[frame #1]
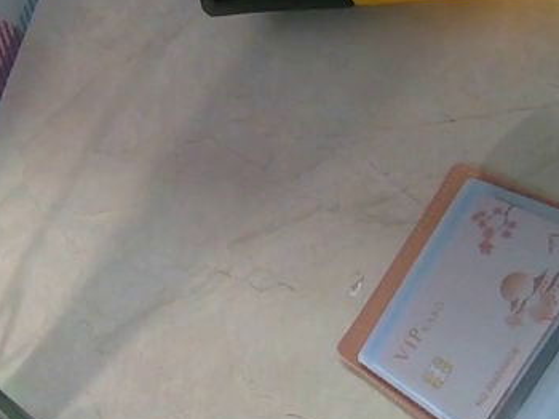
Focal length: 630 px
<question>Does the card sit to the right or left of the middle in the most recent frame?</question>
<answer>right</answer>
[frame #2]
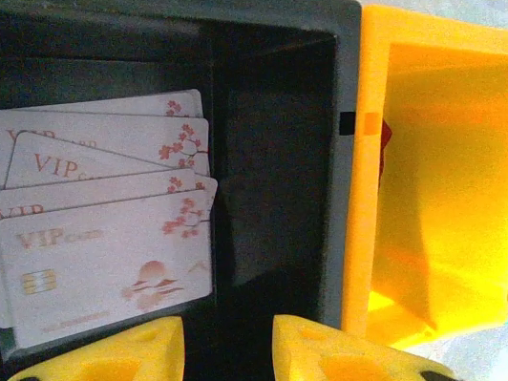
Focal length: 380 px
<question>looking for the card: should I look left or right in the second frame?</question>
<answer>left</answer>
